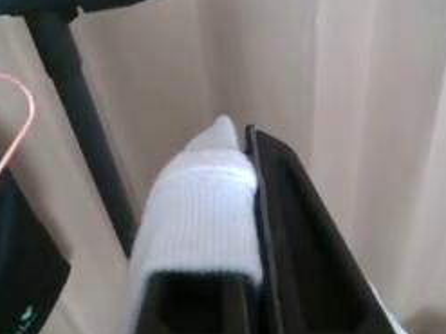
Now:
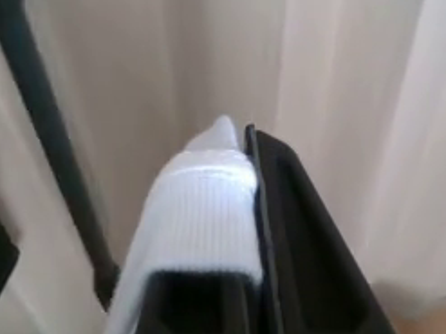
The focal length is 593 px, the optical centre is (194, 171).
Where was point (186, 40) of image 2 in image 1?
[226, 75]
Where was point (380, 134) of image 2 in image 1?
[416, 159]
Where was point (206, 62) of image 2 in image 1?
[245, 94]
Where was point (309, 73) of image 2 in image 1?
[344, 102]
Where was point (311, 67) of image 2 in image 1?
[346, 97]
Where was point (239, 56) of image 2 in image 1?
[276, 89]
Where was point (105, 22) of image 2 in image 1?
[151, 61]
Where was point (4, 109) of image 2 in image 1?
[59, 140]
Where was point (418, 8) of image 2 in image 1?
out of view
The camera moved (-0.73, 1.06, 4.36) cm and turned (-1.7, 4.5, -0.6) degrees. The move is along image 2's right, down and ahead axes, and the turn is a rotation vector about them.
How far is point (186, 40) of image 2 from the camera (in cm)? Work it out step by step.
Match in image 1: (226, 75)
Lens distortion: small
With the camera's turn undone = (226, 75) rotated by (1.7, -4.5, 0.6) degrees = (181, 57)
Disparity in y = 57 - 40 = 17 px
Pixels from centre = 57 - 171 = -114 px
Depth = (focal length × move down - pixels from centre × move ahead) / disparity = (593 × 1.06 - (-114) × 4.36) / 17 = (628.58 - (-497.04)) / 17 = 1125.62 / 17 = 66.2 cm
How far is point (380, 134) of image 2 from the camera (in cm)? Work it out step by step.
Match in image 1: (416, 159)
Lens distortion: small
With the camera's turn undone = (416, 159) rotated by (1.7, -4.5, 0.6) degrees = (365, 144)
Disparity in x = 365 - 380 = -15 px
Pixels from centre = 365 - 194 = 171 px
Depth = (focal length × move right - pixels from centre × move ahead) / disparity = (593 × (-0.73) - 171 × 4.36) / (-15) = (-432.89 - 745.56) / (-15) = -1178.45 / (-15) = 78.6 cm
